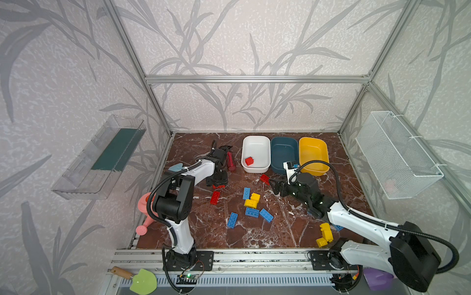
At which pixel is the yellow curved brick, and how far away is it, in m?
(252, 203), 0.895 m
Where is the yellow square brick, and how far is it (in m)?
(254, 196), 0.907 m
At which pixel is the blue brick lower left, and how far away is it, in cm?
(231, 223), 83.2 cm
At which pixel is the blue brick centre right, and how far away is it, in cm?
(268, 217), 85.6 cm
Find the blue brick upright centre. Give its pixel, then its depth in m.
(247, 191), 0.956 m
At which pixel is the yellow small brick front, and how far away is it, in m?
(321, 242), 0.777 m
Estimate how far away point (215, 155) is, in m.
0.808
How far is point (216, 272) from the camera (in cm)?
73.0
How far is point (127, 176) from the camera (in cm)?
85.9
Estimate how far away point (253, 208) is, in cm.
88.8
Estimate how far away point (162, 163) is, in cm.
110.9
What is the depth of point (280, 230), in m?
0.831
